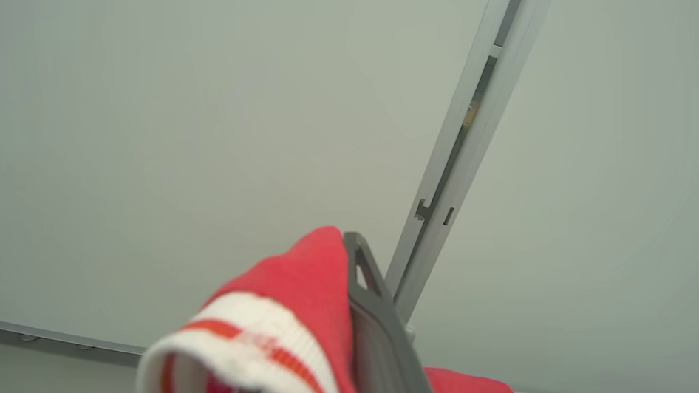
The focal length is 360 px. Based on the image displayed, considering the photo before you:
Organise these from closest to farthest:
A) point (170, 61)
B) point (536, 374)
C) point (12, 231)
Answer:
point (170, 61) → point (12, 231) → point (536, 374)

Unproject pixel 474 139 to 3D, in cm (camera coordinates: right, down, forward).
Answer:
(20.3, -9.1, 60.6)

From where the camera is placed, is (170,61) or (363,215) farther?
(363,215)

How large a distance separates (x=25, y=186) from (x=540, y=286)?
3.028 ft

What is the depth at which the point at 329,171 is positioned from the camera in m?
0.59

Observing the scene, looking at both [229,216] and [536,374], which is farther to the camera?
[536,374]

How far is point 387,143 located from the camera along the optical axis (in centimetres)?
58.9

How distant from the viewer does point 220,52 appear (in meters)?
0.51

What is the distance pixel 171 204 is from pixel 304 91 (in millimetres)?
285

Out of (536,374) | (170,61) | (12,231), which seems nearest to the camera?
(170,61)

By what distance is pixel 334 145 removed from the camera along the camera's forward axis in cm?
58.0

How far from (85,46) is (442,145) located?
0.55 m

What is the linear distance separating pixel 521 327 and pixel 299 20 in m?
0.70

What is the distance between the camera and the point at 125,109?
519 mm

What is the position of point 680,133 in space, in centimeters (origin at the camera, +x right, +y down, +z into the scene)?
(55.5, -10.6, 62.6)

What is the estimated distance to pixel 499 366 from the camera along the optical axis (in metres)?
0.77

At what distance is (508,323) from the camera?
2.404 ft

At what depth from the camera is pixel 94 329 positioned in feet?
2.09

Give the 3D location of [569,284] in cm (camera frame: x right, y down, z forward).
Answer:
(42.5, 17.0, 71.5)

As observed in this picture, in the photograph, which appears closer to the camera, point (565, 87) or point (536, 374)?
point (565, 87)

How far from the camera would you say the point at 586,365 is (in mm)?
794

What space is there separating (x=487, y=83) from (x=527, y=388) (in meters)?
0.67

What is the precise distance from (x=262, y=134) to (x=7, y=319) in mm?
603
